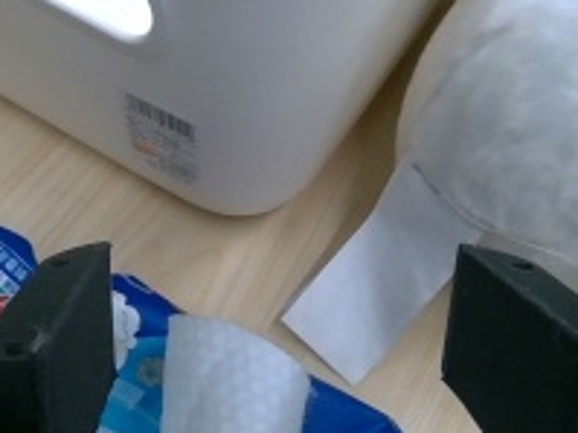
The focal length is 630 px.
[request] Let me know the depth of the tissue pack at (222, 408). Give it in centimeters. A rough figure will do. Just the number.
[reply] 13
[request] Looking at this photo, what's the depth of the spot at (1, 210), in centimeters? A rough figure will do. Just the number.
[reply] 23
[request] What's the depth of the spot at (7, 91) in this frame, in centimeters? A rough figure will do. Just the number.
[reply] 24
[request] Is the spot at (544, 21) set back farther from the camera than the spot at (135, 210)?
[reply] No.
[request] Report the depth value at the spot at (294, 36). Give it in centimeters. A rough figure will do. Just the number.
[reply] 16
[request] Not the pixel distance, the real one: how far is the tissue pack at (222, 408) from the spot at (518, 39), in centimeters? A rough figure will do. Just the number.
[reply] 11
